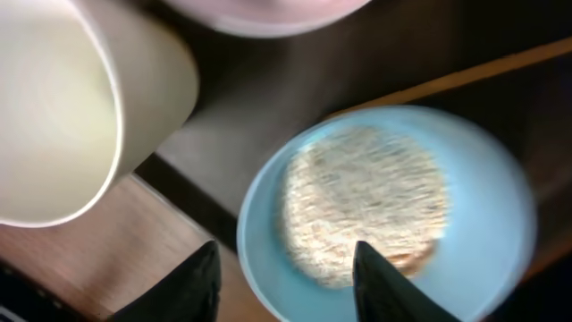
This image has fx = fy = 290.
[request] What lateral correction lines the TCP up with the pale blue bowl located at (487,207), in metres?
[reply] Right: 0.104 m.
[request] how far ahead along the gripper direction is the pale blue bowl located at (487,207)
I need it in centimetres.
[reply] 5.2 cm.
